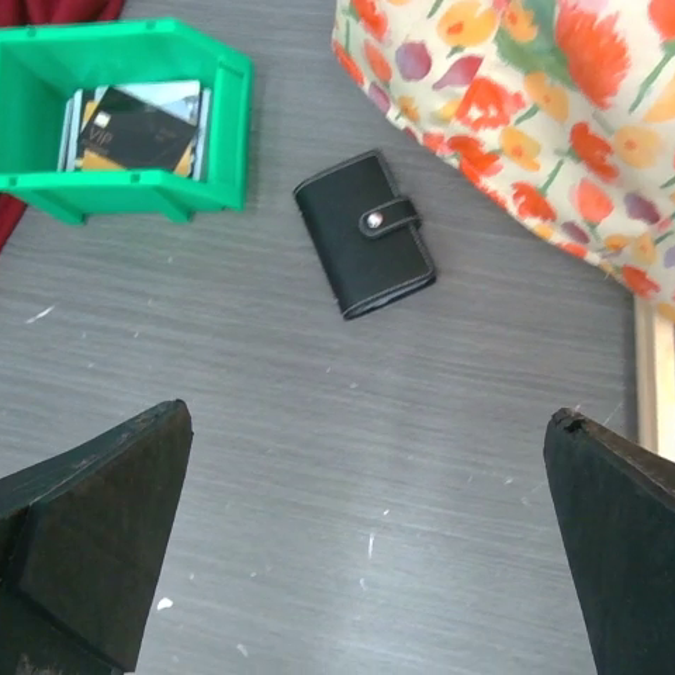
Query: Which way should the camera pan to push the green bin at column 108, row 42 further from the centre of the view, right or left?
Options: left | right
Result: right
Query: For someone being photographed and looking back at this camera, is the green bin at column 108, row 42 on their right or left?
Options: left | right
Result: right
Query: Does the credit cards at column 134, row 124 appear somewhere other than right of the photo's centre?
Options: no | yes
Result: yes
